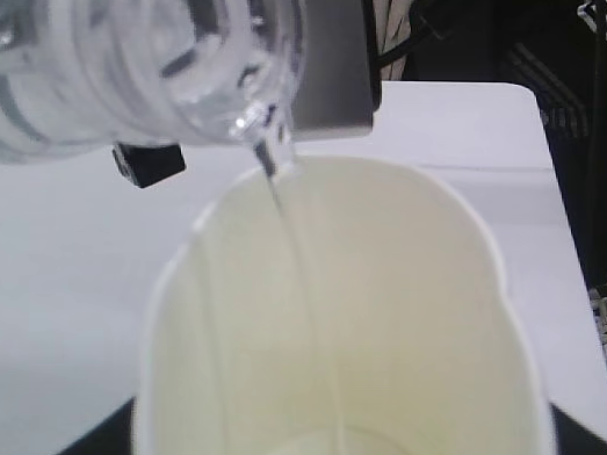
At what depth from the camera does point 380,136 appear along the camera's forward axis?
0.47 metres

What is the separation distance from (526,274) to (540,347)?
0.06 metres

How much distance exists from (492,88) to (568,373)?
0.34 metres

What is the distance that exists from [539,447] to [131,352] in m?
0.25

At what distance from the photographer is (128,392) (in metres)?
0.28

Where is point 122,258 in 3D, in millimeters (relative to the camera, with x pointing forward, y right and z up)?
(366, -114, -19)

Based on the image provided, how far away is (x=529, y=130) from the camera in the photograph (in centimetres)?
45.7

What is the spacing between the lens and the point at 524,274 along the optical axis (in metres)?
0.32

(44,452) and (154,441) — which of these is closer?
(154,441)

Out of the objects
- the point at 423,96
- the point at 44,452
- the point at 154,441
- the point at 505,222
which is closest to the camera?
the point at 154,441

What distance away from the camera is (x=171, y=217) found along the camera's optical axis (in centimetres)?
39.8

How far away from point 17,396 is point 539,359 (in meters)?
0.25

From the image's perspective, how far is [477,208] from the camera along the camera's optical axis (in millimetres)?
375

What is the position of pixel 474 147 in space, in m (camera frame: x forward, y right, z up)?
(0.442, 0.133, 0.062)

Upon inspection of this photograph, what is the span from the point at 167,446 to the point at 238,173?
0.37 metres

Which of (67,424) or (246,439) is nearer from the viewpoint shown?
(246,439)

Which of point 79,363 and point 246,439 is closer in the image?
point 246,439

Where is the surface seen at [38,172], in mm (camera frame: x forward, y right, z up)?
(471, -212, 44)

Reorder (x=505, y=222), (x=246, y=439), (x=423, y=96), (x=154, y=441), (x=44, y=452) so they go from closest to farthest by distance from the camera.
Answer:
1. (x=154, y=441)
2. (x=246, y=439)
3. (x=44, y=452)
4. (x=505, y=222)
5. (x=423, y=96)

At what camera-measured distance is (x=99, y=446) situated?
0.08 meters

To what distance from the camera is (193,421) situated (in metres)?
0.09

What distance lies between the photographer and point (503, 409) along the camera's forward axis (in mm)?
86

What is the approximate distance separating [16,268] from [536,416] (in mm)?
353
